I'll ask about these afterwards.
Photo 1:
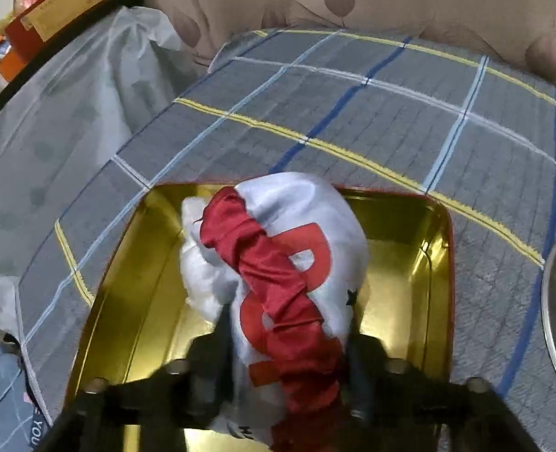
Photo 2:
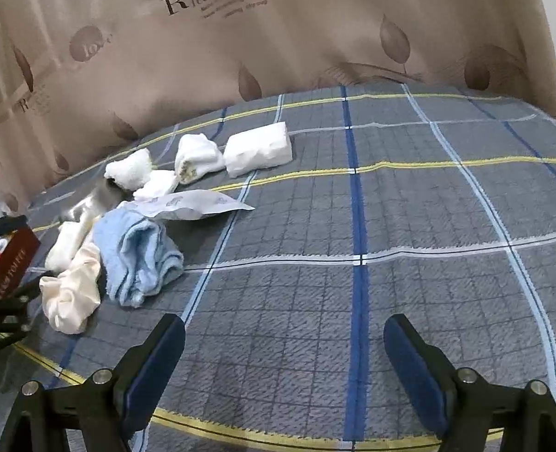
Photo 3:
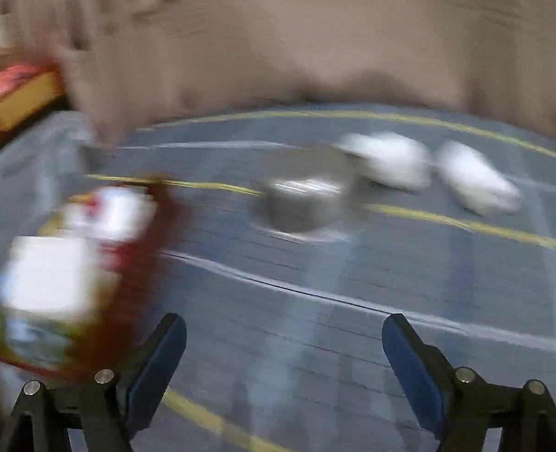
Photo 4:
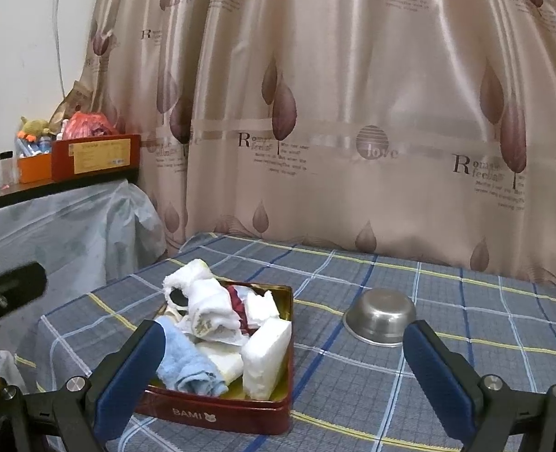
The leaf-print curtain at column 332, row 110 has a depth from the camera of 23.1 inches.
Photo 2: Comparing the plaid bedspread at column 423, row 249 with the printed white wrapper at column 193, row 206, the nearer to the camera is the plaid bedspread.
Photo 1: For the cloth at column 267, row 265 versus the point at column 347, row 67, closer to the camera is the cloth at column 267, row 265.
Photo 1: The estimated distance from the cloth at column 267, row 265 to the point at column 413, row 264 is 3.9 inches.
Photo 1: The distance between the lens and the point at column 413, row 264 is 5.9 inches.
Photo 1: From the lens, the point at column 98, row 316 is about 5.2 inches away.
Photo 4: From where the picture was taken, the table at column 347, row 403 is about 9.9 inches away.
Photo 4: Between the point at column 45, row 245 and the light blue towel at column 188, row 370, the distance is 29.7 inches.
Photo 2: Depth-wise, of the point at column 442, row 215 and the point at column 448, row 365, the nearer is the point at column 448, row 365.
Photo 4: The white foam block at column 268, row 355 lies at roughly 9.6 inches from the camera.
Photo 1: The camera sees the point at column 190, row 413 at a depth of 2.5 inches.
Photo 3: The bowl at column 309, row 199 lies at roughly 9.4 inches from the camera.
